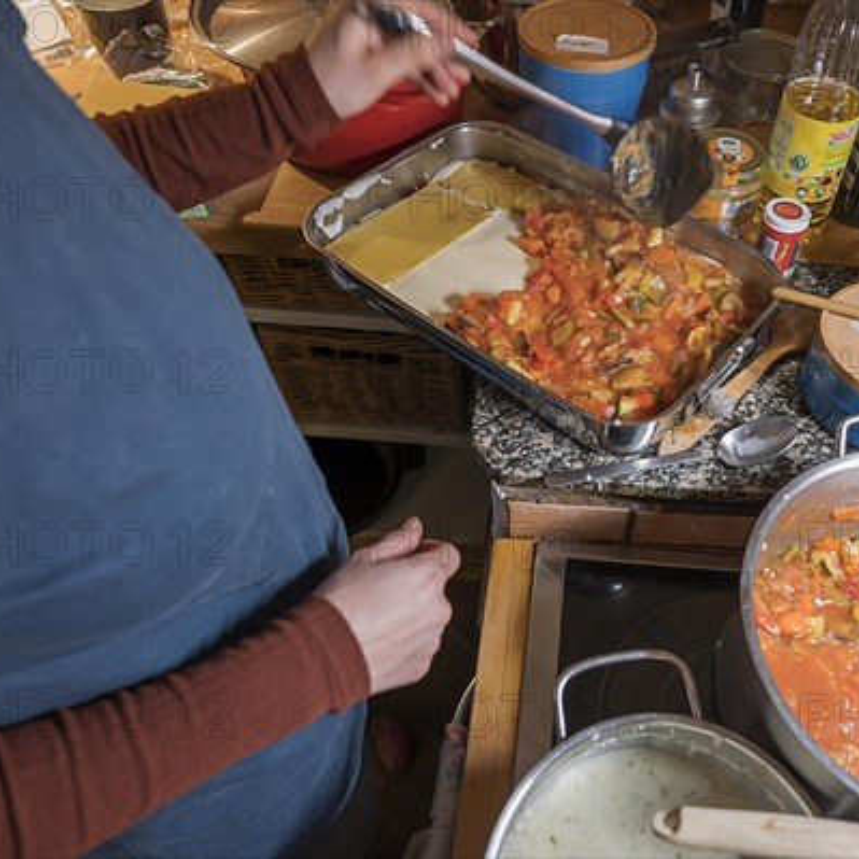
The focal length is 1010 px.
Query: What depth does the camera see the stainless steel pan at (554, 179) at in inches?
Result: That's 34.9 inches.
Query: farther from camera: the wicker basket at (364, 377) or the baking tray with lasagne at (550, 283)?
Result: The wicker basket is the more distant one.
